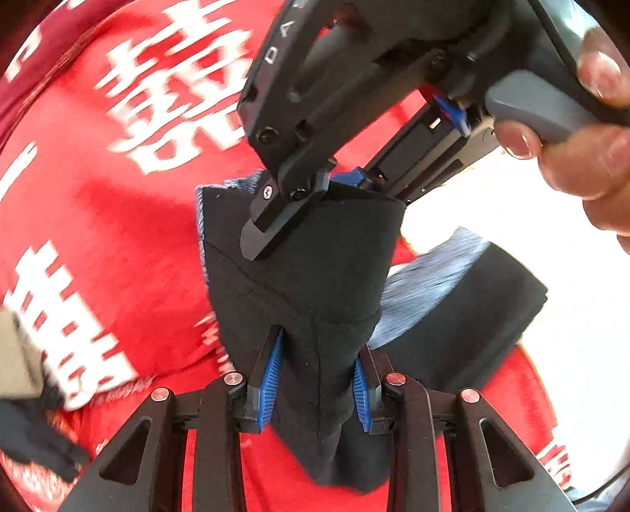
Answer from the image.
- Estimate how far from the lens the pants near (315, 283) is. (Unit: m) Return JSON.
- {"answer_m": 0.095}
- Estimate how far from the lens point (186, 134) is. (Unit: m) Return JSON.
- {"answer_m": 0.258}
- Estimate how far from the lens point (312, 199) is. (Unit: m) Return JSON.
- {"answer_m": 0.084}
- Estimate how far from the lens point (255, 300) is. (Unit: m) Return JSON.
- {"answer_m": 0.131}
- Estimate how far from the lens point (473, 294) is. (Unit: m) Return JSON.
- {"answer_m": 0.261}
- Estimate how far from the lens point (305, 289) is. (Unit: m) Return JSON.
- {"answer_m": 0.099}
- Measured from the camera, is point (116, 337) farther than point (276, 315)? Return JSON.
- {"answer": true}
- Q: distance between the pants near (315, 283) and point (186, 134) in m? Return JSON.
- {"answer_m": 0.284}
